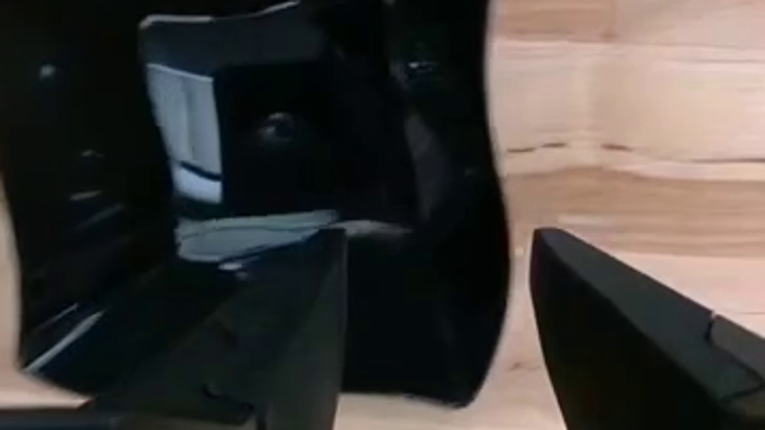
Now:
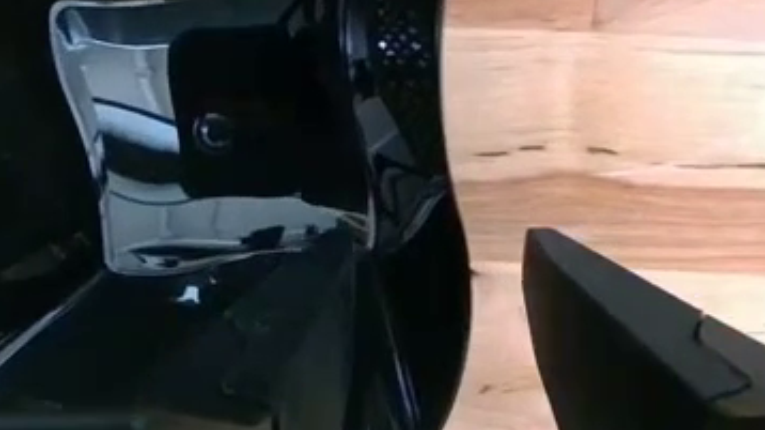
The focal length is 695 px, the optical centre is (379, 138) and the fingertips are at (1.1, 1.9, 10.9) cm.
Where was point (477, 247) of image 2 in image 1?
[513, 233]
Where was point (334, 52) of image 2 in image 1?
[383, 63]
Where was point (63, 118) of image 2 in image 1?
[146, 119]
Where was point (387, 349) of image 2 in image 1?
[435, 322]
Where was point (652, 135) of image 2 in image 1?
[662, 134]
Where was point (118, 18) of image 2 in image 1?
[197, 31]
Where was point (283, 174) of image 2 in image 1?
[335, 170]
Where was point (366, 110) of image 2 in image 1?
[411, 114]
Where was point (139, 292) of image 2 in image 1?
[199, 274]
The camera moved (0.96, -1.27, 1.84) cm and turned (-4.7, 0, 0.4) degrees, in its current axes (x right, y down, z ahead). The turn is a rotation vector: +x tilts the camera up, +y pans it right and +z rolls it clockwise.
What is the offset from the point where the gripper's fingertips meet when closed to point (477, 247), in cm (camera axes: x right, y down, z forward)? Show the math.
In image 1: (513, 233)
Lens distortion: small
Corrected for the turn = (513, 233) rotated by (4.7, 0, -0.4) degrees = (512, 175)
Shift in y = 175 - 247 = -72 px
Pixels from centre = 175 - 138 = 37 px
Depth = (focal length * move down - pixels from centre * move ahead) / shift = (695 * (-1.27) - 37 * 1.84) / (-72) = (-882.65 - 68.08) / (-72) = -950.73 / (-72) = 13.2 cm
Right of the camera = (x - centre x) * depth / focal length = (477 - 379) * 13.2 / 695 = 1.9 cm
Down from the camera = (y - centre y) * depth / focal length = (247 - 138) * 13.2 / 695 = 2.1 cm
From the fingertips = (right, down, depth) - fingertips = (1.9, 2.1, 13.2) - (1.1, 1.9, 10.9) = (0.8, 0.2, 2.3) cm
Between the fingers? no
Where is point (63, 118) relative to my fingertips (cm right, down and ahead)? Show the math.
In image 1: (146, 119)
Lens distortion: small
Corrected for the turn = (146, 119) rotated by (4.7, 0, -0.4) degrees = (144, 63)
Shift in x = 144 - 63 = 81 px
Pixels from centre = 144 - 379 = -235 px
Depth = (focal length * move right - pixels from centre * move ahead) / shift = (695 * 0.96 - (-235) * 1.84) / 81 = (667.2 - (-432.4)) / 81 = 1099.6 / 81 = 13.6 cm
Right of the camera = (x - centre x) * depth / focal length = (63 - 379) * 13.6 / 695 = -6.2 cm
Down from the camera = (y - centre y) * depth / focal length = (118 - 138) * 13.6 / 695 = -0.4 cm
From the fingertips = (right, down, depth) - fingertips = (-6.2, -0.4, 13.6) - (1.1, 1.9, 10.9) = (-7.3, -2.3, 2.7) cm
Between the fingers? no
